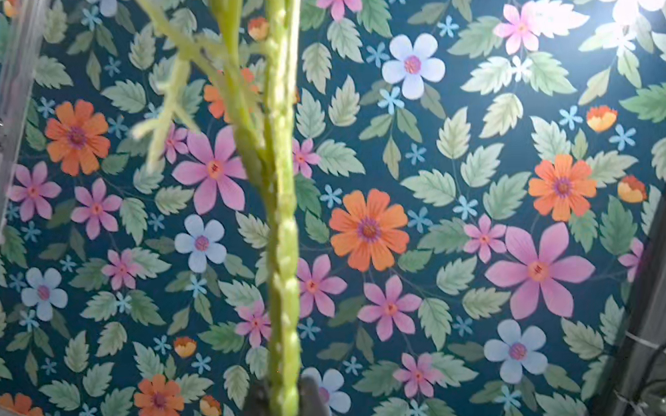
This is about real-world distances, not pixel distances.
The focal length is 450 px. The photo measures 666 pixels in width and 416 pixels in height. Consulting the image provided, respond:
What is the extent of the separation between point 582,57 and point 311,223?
45.4 cm

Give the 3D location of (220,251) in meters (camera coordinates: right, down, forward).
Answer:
(-0.190, 0.065, 0.739)

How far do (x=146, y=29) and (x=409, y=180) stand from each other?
47.5 centimetres

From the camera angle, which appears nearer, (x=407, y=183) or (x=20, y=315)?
(x=407, y=183)

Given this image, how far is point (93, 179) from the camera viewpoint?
0.72m

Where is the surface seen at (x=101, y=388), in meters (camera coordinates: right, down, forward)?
(-0.414, 0.295, 0.800)

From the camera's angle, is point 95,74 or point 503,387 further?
point 503,387

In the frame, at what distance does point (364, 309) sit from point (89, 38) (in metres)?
0.61

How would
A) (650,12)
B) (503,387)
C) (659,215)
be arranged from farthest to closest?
(503,387) > (659,215) > (650,12)

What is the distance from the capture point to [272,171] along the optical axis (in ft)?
0.28

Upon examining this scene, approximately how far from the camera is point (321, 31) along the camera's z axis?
656 millimetres

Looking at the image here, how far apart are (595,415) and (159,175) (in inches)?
29.53

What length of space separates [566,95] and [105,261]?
2.523 ft

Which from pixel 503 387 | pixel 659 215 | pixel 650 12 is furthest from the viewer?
pixel 503 387

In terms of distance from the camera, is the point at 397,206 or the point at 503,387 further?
the point at 503,387

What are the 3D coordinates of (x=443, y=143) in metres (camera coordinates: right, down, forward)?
(0.161, -0.094, 0.681)

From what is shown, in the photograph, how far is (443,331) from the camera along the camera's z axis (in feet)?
2.43

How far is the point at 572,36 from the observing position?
2.104ft

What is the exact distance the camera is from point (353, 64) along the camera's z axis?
2.179 ft

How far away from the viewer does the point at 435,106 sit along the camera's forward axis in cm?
67.0

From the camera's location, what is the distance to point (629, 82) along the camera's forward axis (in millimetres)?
651

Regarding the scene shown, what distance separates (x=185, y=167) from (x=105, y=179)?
0.14 m

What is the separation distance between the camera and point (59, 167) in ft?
2.38
